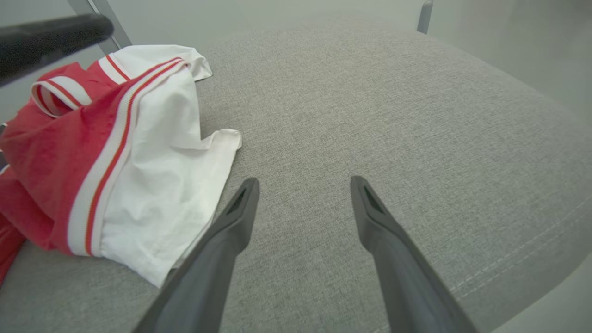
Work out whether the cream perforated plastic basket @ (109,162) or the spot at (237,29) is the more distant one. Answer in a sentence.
I can't spot any cream perforated plastic basket.
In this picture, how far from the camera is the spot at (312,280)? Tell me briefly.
0.133 m or so.
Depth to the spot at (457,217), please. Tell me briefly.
Close to 0.147 m.
